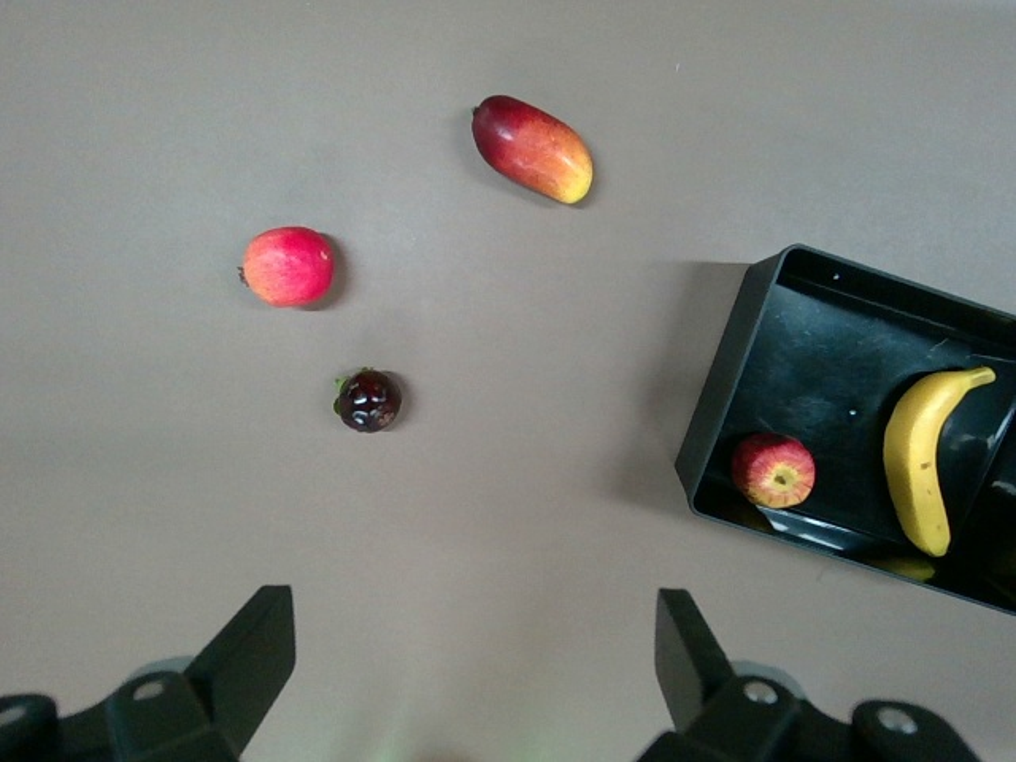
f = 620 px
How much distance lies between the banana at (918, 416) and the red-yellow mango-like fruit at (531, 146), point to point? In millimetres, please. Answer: approx. 434 millimetres
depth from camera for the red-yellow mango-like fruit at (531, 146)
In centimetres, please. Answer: approx. 53.2 centimetres
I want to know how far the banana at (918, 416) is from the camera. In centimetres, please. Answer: approx. 57.0 centimetres
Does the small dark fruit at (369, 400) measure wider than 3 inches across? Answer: no
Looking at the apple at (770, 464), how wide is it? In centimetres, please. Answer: approx. 7.2 centimetres
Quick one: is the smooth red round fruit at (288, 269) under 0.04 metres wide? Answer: no
